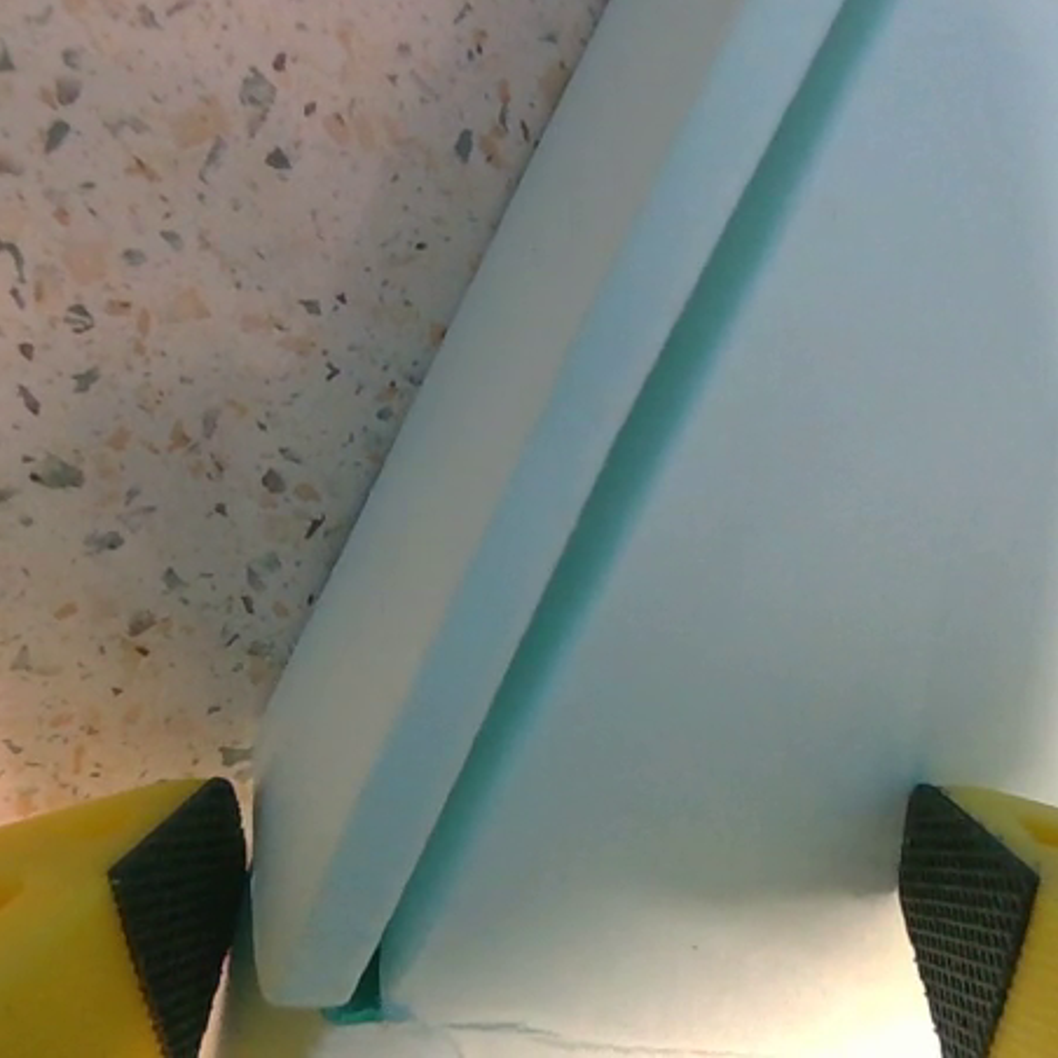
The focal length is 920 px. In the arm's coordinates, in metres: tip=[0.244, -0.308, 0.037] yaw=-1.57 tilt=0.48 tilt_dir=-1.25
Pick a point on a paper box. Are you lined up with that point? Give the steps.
Paper box: pixel (932, 518)
Spot straight below the gripper: (569, 829)
Gap right in the image ≈ 0.031 m
Gap up in the image ≈ 0.034 m
Image right, in the arm's axes = (cos(yaw), sin(yaw)) = (cos(-1.57), sin(-1.57)) = (0.001, -1.000)
Image up, in the arm's axes = (-sin(yaw), cos(yaw)) = (1.000, 0.001)
Move = gap right × image right + gap up × image up = 0.031 × (0.001, -1.000) + 0.034 × (1.000, 0.001) = (0.034, -0.031) m
Goal = tip + move = (0.244, -0.308) + (0.034, -0.031) = (0.278, -0.339) m
Distance to move = √(0.034² + (-0.031)²) = 0.046 m
Lined up (within 0.02 m)? 0.046 ≥ 0.02, so no
